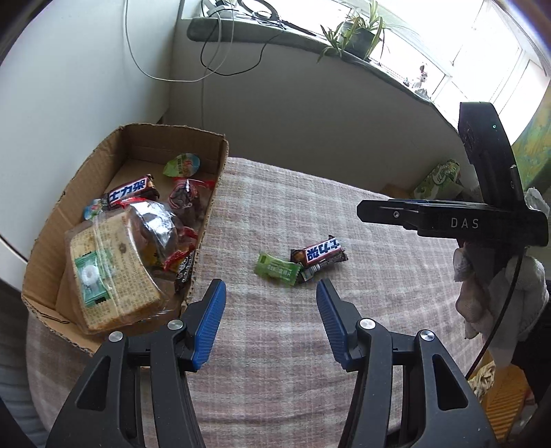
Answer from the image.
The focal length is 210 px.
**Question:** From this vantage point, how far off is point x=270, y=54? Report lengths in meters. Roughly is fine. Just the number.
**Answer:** 0.44

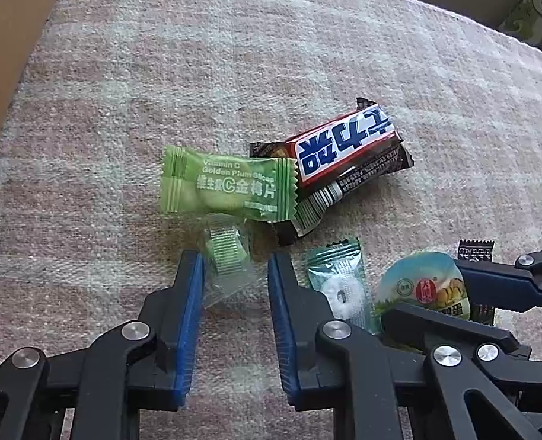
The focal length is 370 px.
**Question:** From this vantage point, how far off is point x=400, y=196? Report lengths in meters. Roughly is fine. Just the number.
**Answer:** 0.17

